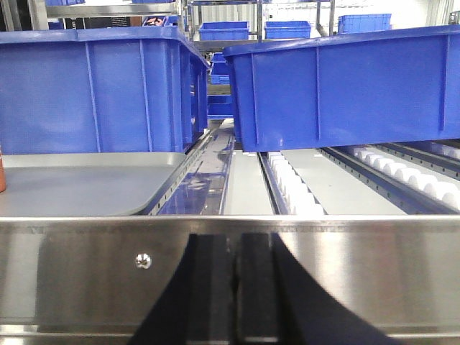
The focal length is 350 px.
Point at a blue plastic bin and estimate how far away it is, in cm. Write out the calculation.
Location: (384, 86)
Opposite edges: (341, 35), (350, 144)
Size in the image = sqrt((350 - 341)^2 + (144 - 35)^2) = 109 px
Physical size ≈ 17.6 cm
Depth = focal length * physical size / size in the image = 350 * 17.6 / 109 = 56.5 cm
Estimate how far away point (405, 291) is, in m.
0.193
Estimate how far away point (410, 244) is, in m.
0.192
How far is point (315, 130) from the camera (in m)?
0.596
